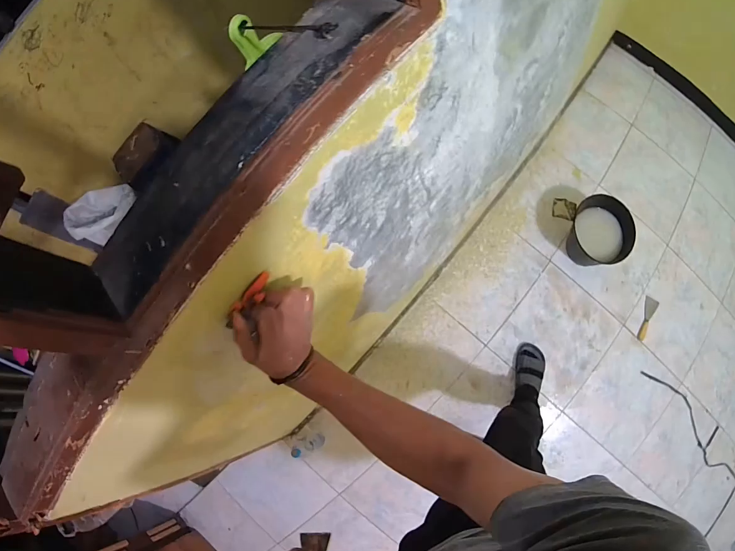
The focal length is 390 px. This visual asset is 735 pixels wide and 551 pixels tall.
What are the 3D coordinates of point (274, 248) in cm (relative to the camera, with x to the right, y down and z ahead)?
(-9.7, -2.7, 39.3)

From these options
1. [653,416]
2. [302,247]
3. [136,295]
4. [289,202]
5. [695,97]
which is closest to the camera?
[136,295]

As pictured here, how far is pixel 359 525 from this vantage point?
4.042 feet

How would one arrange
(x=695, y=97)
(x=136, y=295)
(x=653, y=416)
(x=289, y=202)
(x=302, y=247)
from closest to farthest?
(x=136, y=295) → (x=289, y=202) → (x=302, y=247) → (x=653, y=416) → (x=695, y=97)

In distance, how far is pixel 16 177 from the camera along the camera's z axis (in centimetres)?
105.5

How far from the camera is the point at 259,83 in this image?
0.303 meters

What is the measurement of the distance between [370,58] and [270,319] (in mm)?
272

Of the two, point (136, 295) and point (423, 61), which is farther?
point (423, 61)

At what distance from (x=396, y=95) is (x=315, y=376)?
329 mm

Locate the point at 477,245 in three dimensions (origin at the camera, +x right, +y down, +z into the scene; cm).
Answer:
(40.0, -10.4, 135.7)

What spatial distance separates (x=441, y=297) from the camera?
4.457 feet

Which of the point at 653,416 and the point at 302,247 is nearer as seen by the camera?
the point at 302,247

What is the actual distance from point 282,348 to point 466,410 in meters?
1.060

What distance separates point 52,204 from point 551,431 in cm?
222.9

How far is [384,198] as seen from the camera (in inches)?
20.47

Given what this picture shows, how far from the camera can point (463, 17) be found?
0.349 meters

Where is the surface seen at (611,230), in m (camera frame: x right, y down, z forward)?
(0.780, -0.127, 1.037)

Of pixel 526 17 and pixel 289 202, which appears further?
pixel 526 17

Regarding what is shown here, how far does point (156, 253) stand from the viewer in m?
0.289

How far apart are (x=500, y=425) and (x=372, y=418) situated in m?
0.456

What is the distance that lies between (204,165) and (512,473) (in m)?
0.389

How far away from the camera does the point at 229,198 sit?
0.289 meters

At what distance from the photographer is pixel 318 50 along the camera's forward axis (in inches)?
11.47
